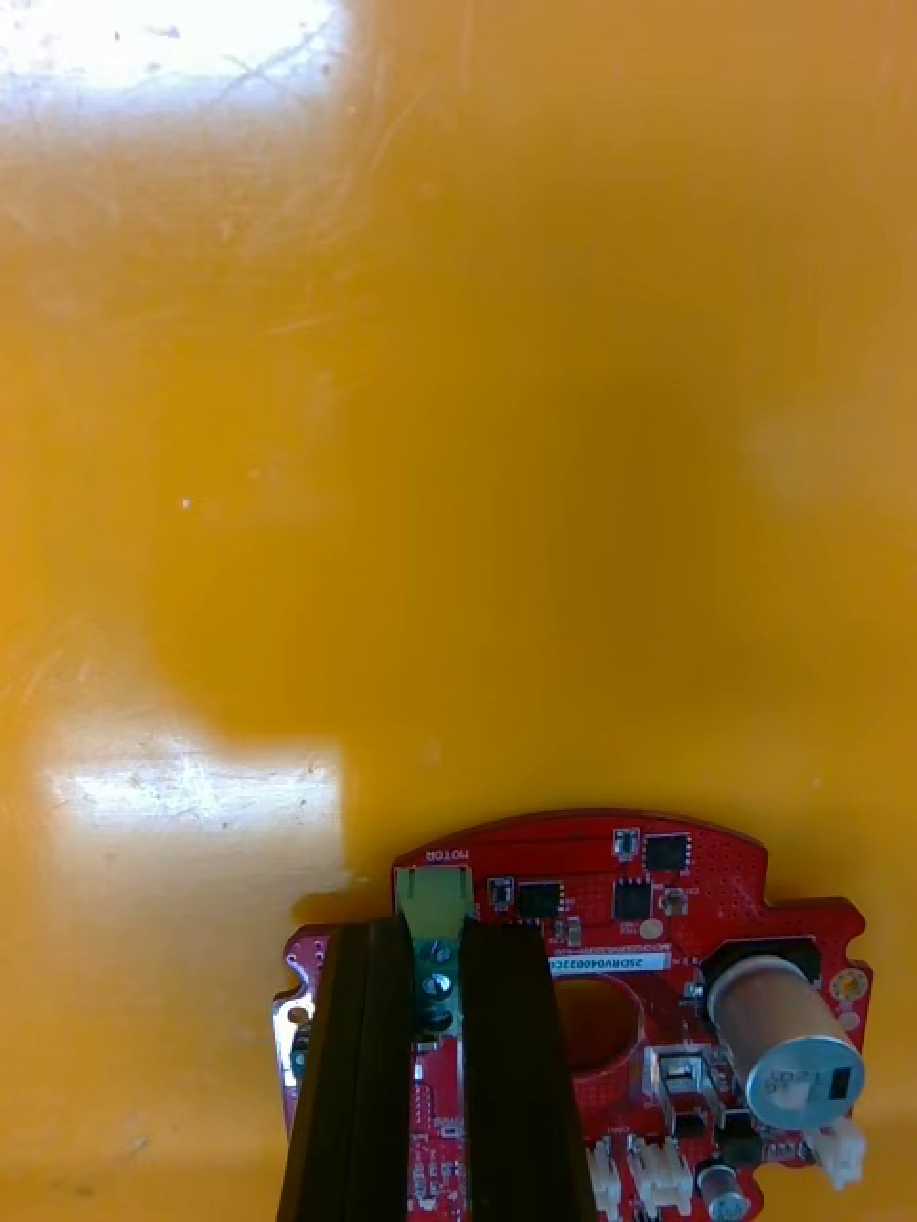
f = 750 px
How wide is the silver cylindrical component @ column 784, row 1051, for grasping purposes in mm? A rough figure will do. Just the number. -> 15
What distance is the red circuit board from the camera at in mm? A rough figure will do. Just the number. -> 110
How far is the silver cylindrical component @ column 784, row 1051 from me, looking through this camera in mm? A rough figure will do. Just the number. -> 102
